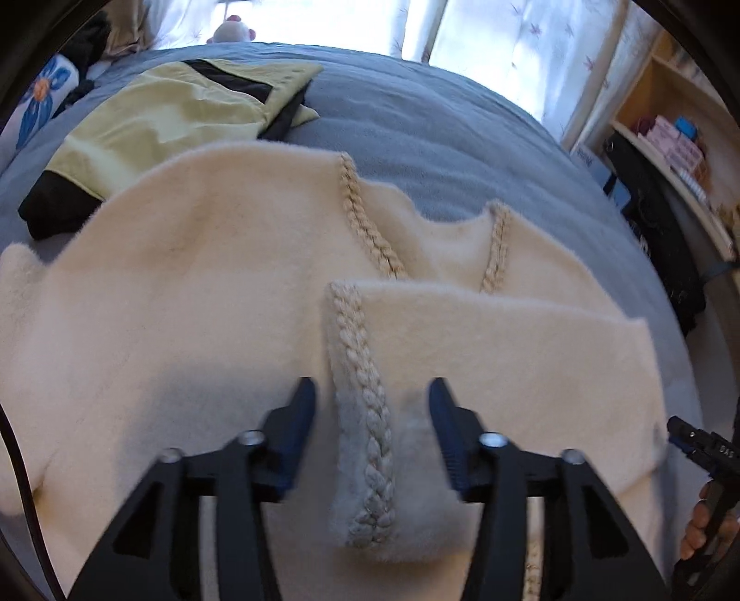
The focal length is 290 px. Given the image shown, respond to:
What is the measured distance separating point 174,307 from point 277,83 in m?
0.255

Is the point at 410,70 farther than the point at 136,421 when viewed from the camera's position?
Yes

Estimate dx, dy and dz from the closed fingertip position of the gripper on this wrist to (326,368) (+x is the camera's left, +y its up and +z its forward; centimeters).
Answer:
(1.9, 0.9, 0.0)

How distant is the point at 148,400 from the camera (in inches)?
3.81

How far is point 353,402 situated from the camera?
0.119 metres

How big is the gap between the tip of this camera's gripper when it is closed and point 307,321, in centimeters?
4.4

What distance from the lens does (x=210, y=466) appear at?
67 mm

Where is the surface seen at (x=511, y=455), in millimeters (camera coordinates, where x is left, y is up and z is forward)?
(-43, -42, 70)

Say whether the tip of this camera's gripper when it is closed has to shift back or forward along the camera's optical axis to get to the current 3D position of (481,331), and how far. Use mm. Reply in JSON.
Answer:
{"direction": "forward", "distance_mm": 30}

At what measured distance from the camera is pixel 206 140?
162 millimetres

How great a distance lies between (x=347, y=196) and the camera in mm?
194

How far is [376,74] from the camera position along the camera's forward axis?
43.5cm

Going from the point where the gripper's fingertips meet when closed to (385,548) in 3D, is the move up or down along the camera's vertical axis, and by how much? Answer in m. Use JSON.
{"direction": "down", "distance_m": 0.071}

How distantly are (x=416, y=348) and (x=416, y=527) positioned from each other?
0.297 ft

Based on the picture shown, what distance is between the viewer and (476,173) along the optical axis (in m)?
0.308

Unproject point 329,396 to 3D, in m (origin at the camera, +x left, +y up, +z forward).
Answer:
(0.018, -0.037, 0.124)

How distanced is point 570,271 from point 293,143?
31.3cm

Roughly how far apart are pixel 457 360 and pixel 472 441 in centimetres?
7.1

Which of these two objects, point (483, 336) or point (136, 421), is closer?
point (136, 421)

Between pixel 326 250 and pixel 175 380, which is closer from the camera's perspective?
pixel 175 380

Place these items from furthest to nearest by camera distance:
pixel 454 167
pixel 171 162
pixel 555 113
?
pixel 555 113 → pixel 454 167 → pixel 171 162

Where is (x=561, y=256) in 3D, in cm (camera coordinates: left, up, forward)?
(-20.4, 6.0, 24.6)

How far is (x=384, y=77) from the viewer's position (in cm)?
42.5

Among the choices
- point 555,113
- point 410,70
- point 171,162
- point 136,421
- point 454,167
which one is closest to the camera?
point 136,421

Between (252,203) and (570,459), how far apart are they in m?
0.197

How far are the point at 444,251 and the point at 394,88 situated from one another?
395 millimetres

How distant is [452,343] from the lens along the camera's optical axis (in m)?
0.150
